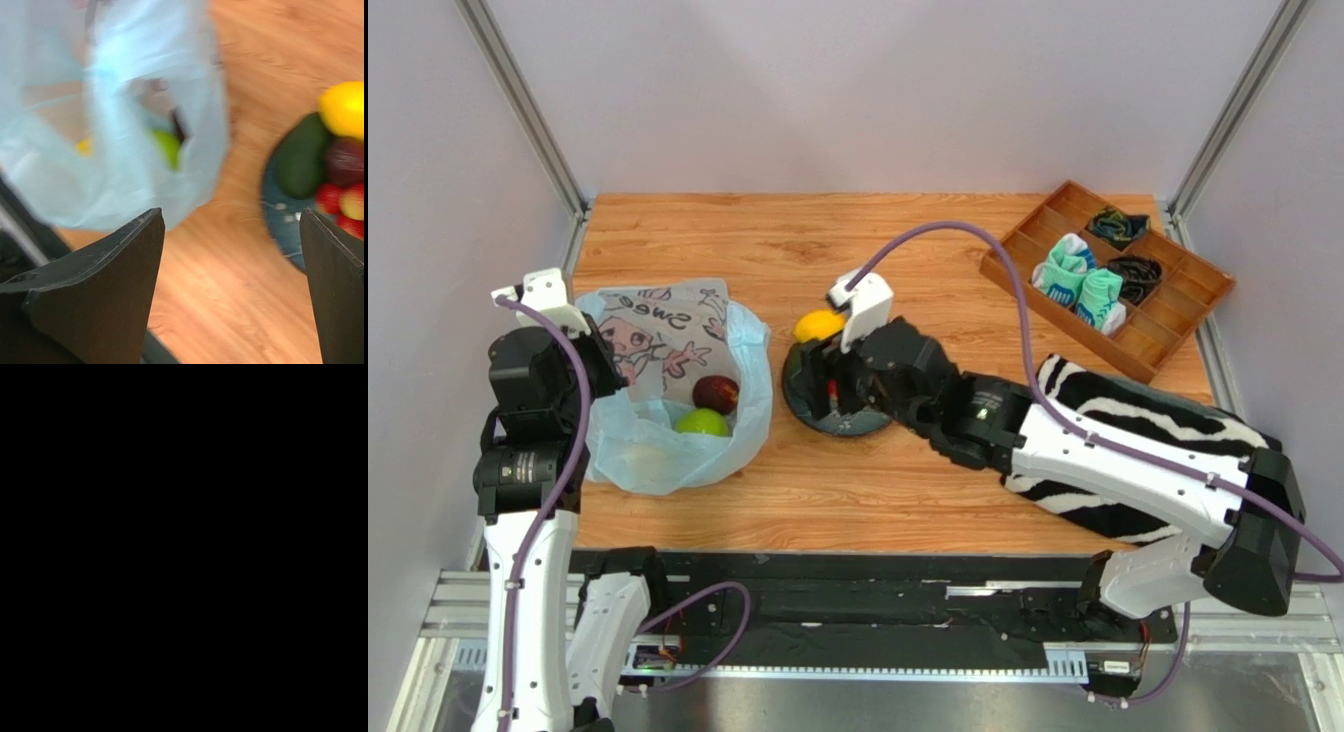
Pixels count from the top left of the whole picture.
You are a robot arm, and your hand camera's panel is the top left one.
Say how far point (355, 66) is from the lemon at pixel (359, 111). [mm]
~140 millimetres
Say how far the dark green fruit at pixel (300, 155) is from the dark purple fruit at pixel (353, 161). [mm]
~56 millimetres
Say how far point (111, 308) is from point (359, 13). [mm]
~510 millimetres
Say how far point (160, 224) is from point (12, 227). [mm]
~440 millimetres
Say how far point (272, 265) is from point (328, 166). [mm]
~135 millimetres
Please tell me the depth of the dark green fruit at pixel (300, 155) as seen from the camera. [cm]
It's 33.3 centimetres away.
